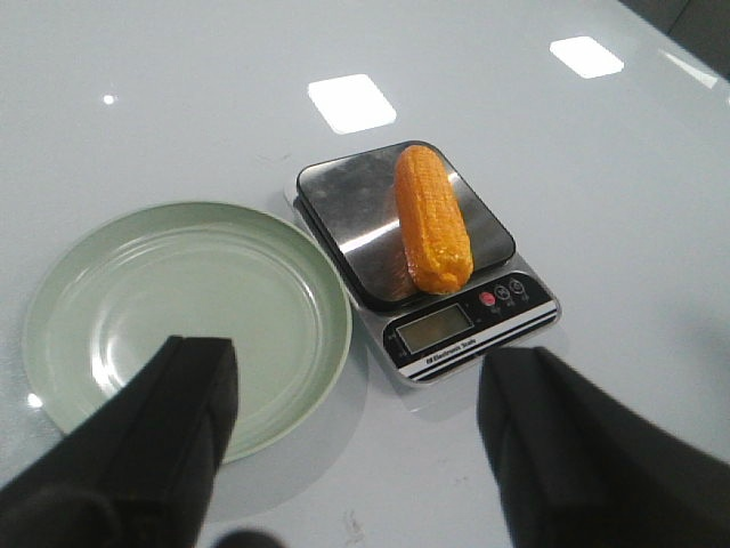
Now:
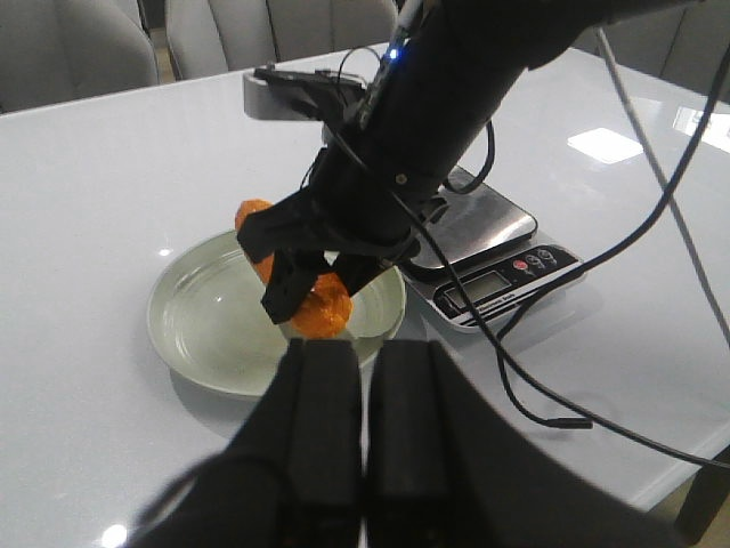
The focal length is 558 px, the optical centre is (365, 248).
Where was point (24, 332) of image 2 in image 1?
out of view
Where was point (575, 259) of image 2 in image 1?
[549, 297]
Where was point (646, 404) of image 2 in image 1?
hidden
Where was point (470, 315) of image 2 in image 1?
[422, 365]
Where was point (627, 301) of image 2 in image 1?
[595, 351]
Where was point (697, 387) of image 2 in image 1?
hidden
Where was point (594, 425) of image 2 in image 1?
hidden
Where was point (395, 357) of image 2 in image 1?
on the gripper
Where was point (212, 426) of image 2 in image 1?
hidden
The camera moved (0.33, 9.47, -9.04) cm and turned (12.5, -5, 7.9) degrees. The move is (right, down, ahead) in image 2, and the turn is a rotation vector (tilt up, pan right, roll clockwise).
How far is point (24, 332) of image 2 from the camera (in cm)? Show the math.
Same point in image 1: out of view, so can't triangulate
Depth by eye ≈ 43.9 cm
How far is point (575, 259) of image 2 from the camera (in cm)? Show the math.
Same point in image 1: (549, 297)
Lens distortion: small
Without the rotation = (549, 297) rotated by (-12.5, 5, -7.9) degrees = (628, 396)
Shift in y = 396 − 259 = 137 px
Pixels from centre = 396 − 248 = 148 px
Depth = (focal length × move down − pixels from centre × move ahead) ÷ shift = (558 × 9.47 − 148 × (-9.04)) ÷ 137 = (5284.26 − (-1337.92)) ÷ 137 = 6622.18 ÷ 137 = 48.3 cm
